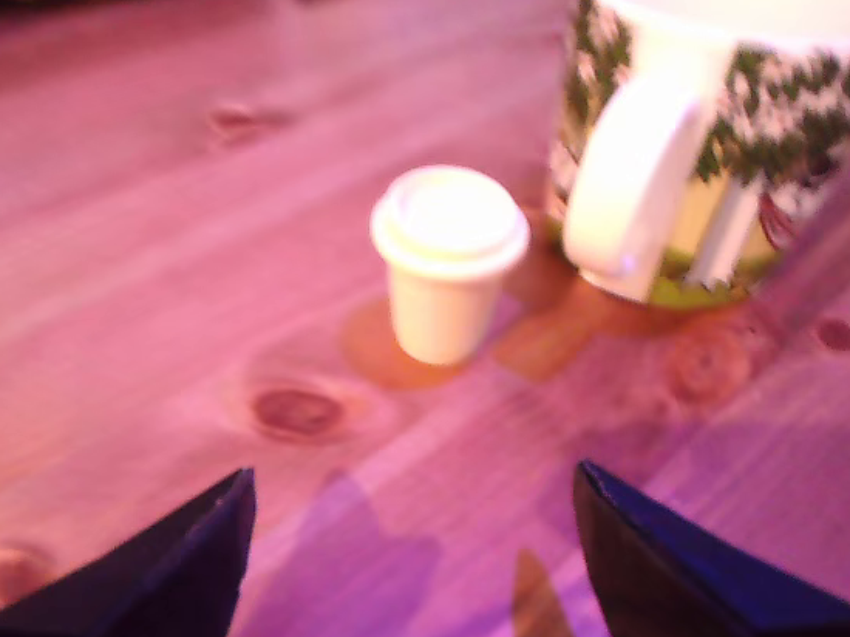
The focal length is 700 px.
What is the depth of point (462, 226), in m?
0.155
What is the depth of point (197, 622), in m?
0.105
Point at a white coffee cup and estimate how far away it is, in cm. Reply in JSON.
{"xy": [448, 229], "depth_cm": 15.4}
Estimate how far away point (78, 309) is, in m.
0.196
